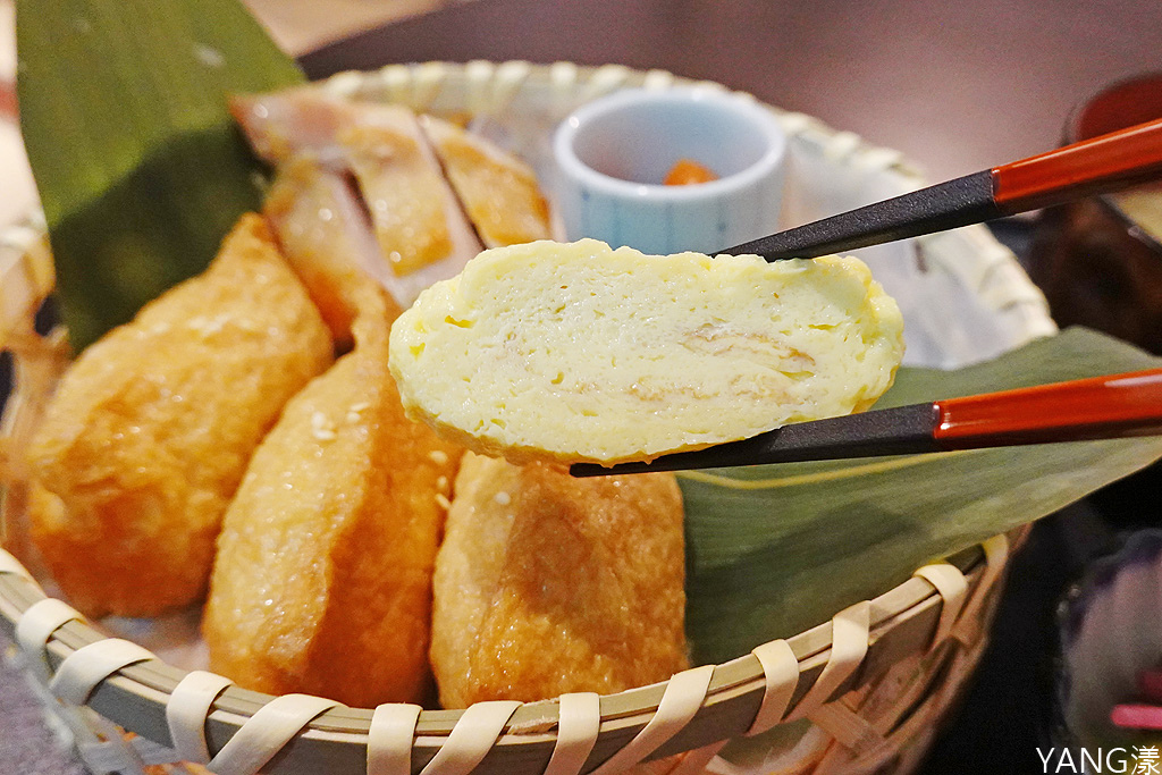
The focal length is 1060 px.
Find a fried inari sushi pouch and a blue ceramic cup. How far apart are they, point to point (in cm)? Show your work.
Fried inari sushi pouch: at (335, 539), depth ≈ 18.1 cm
Blue ceramic cup: at (643, 156), depth ≈ 27.6 cm
Gap in the image plane ≈ 10.4 cm
Depth gap = 27.6 − 18.1 = 9.5 cm
Total distance = √(gap in the image plane² + depth gap²) = √(10.4² + 9.5²) = 14.1 cm
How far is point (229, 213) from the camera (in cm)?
25.2
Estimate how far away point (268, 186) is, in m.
0.26
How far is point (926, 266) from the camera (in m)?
0.25
